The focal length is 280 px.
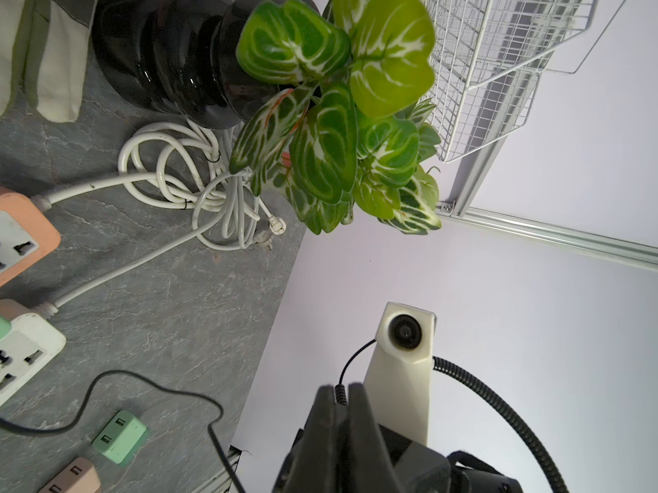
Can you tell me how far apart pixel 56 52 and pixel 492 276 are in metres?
0.822

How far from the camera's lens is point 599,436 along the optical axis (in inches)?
23.01

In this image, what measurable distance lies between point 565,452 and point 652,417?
19.0cm

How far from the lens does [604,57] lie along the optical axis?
1.062 feet

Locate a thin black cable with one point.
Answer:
[84, 406]

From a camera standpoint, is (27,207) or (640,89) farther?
(640,89)

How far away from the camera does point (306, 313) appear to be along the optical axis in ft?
2.516

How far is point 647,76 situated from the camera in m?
0.326

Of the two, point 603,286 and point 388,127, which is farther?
point 603,286

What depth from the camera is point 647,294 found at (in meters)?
0.628

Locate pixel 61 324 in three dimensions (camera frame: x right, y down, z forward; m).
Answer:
(-0.249, 0.068, 0.263)

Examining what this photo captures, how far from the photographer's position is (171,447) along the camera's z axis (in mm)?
453

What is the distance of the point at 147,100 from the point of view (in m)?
0.261

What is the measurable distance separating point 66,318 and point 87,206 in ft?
0.333

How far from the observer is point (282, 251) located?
2.178 feet

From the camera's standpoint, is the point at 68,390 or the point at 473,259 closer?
the point at 68,390

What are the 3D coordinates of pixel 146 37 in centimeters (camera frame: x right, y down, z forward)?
(-14.6, -15.7, 22.2)

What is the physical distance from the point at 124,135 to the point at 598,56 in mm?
539
